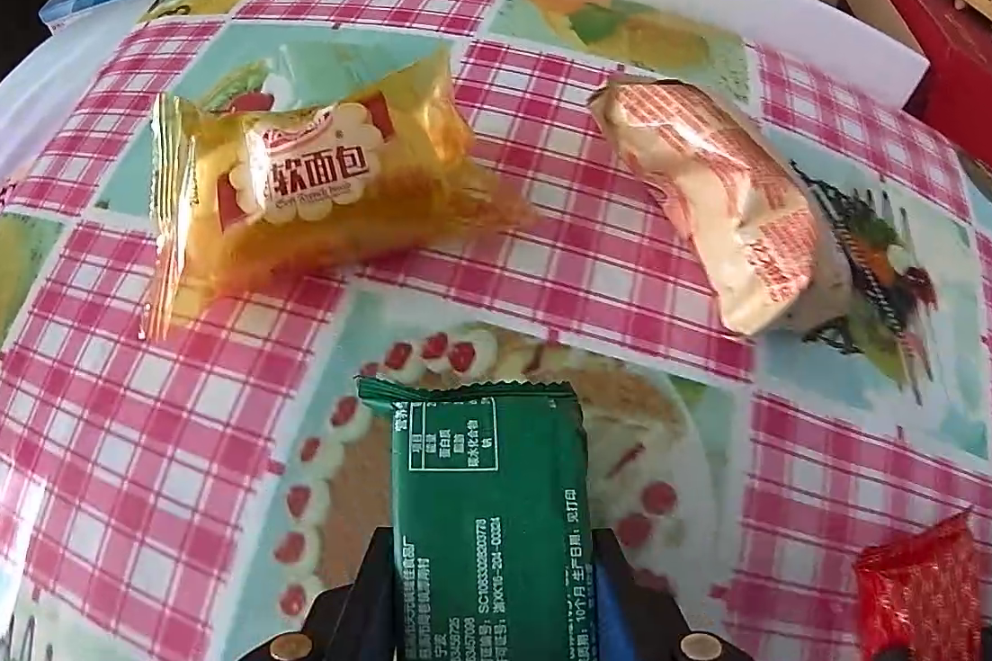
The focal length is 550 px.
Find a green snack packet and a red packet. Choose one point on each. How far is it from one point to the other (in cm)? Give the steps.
Green snack packet: pixel (488, 465), depth ≈ 11.1 cm
Red packet: pixel (918, 586), depth ≈ 11.1 cm
Difference across the image ≈ 12.3 cm
Depth difference = 11.1 - 11.1 = 0.0 cm
Distance = sqrt(difference across the image^2 + depth difference^2) = sqrt(12.3^2 + 0.0^2) = 12.3 cm
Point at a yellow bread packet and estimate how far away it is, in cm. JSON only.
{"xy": [258, 197], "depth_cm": 12.1}
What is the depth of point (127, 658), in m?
0.114
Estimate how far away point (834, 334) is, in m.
0.159
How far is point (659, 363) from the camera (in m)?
0.151
